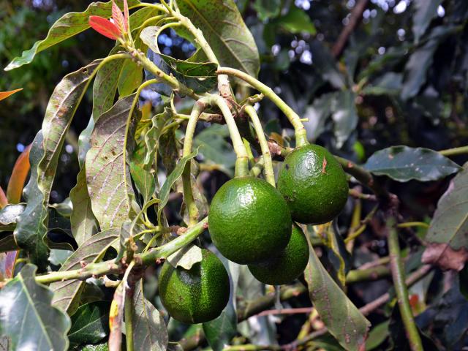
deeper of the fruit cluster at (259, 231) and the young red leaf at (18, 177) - the young red leaf
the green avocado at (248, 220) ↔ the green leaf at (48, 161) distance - 21 cm
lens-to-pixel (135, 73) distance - 78 cm
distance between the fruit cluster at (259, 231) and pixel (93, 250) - 16 cm
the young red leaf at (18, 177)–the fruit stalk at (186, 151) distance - 25 cm
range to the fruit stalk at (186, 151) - 63 cm
